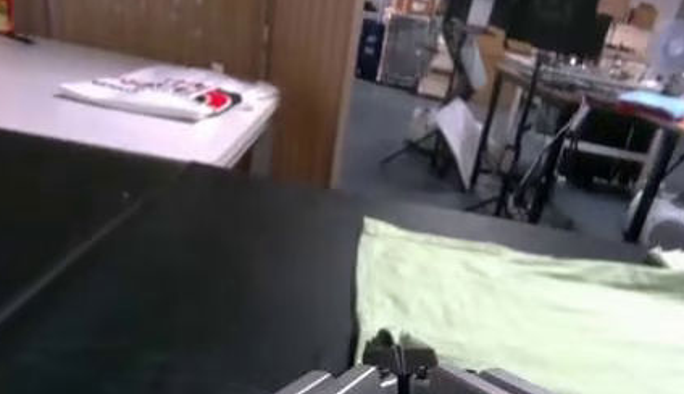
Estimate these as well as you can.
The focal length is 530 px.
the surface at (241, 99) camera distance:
35.6 inches
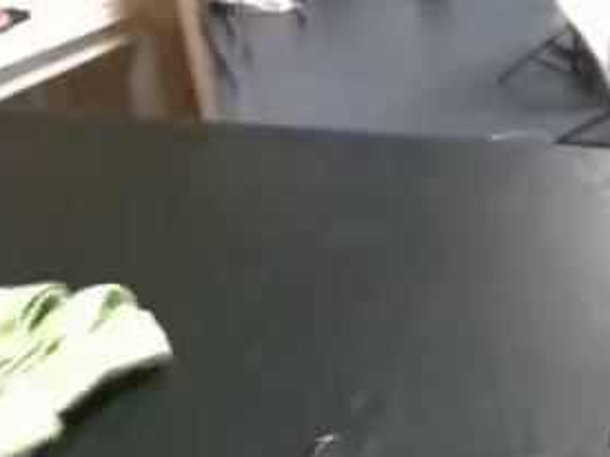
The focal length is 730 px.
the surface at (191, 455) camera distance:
12.7 inches
